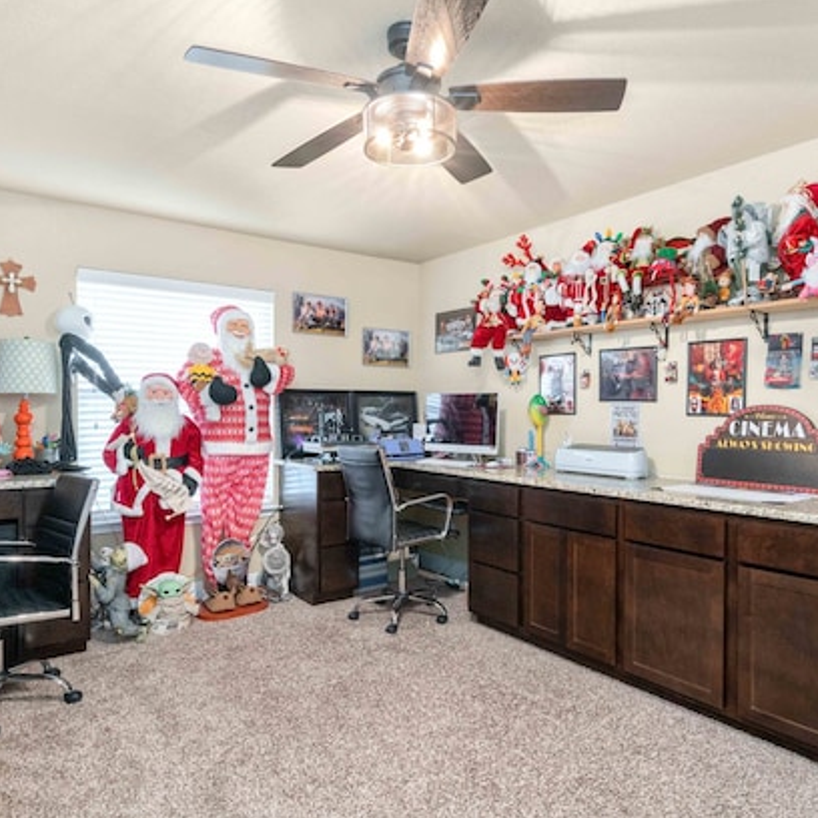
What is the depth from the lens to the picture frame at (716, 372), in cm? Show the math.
Opposite edges: (716, 339), (716, 417)
Actual size parallel to the image plane ≈ 36.3 cm
Size in pixels = 417 - 339 = 78 px
Focal length ≈ 630 px
Depth = focal length · actual size / size in pixels = 630 · 36.3 / 78 = 293.2 cm
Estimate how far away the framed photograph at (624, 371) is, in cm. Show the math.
Opposite edges: (598, 374), (658, 374)
Actual size parallel to the image plane ≈ 31.7 cm
Size in pixels = 658 - 598 = 60 px
Depth = focal length · actual size / size in pixels = 630 · 31.7 / 60 = 332.9 cm
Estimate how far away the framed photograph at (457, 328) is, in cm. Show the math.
Opposite edges: (454, 309), (454, 352)
Actual size parallel to the image plane ≈ 30.6 cm
Size in pixels = 352 - 309 = 43 px
Depth = focal length · actual size / size in pixels = 630 · 30.6 / 43 = 448.3 cm
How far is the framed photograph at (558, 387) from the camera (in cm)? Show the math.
Opposite edges: (558, 353), (558, 415)
Actual size parallel to the image plane ≈ 36.2 cm
Size in pixels = 415 - 353 = 62 px
Depth = focal length · actual size / size in pixels = 630 · 36.2 / 62 = 367.8 cm
